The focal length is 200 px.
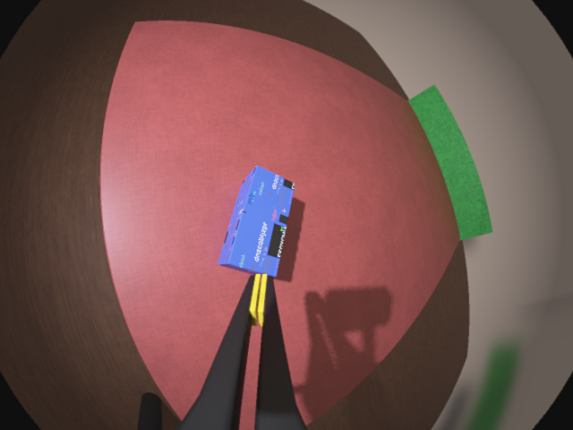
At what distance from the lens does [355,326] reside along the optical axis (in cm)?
26.7

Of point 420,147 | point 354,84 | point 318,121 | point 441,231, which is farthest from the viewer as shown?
point 420,147

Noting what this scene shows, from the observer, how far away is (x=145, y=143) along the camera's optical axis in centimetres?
18.0

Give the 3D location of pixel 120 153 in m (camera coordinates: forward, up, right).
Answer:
(0.162, 0.067, -0.181)

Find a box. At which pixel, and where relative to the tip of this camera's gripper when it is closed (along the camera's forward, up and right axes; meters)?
(258, 224), offset (0.081, 0.026, -0.013)

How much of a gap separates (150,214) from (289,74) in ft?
1.162

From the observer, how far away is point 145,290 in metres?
0.150

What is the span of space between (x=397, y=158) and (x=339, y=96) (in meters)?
0.230

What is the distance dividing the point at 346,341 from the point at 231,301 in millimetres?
185

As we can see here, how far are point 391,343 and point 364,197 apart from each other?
0.293m

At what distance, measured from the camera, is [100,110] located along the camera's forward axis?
0.605 m

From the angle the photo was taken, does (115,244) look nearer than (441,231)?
Yes

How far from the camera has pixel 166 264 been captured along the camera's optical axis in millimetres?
168

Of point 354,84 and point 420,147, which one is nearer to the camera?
point 354,84

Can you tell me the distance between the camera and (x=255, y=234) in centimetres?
17.6

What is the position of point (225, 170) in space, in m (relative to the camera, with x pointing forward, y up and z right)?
(0.224, 0.051, -0.071)

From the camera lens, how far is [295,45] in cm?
39.3

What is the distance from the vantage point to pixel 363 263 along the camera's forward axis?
0.305 metres
